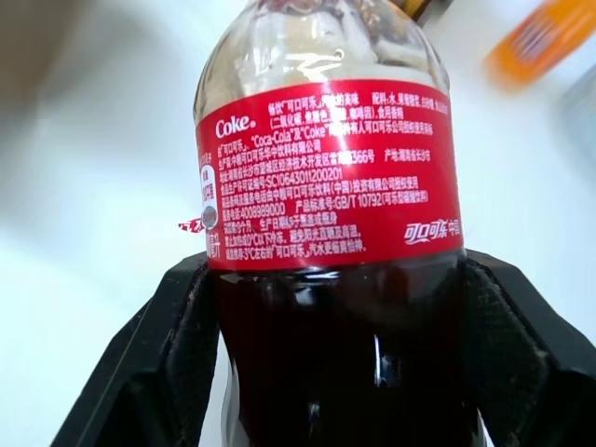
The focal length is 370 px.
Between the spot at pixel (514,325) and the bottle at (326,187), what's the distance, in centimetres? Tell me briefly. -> 4.1 centimeters or so.
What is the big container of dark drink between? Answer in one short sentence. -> It is between the two black gripper fingers.
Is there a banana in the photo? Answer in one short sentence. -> No, there is no banana in view.
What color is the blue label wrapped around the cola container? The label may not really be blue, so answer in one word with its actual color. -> Red
